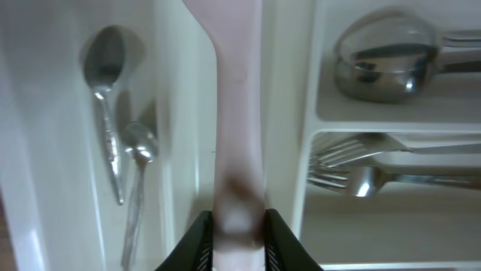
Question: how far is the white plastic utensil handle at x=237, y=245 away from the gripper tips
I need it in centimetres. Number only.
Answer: 0.8

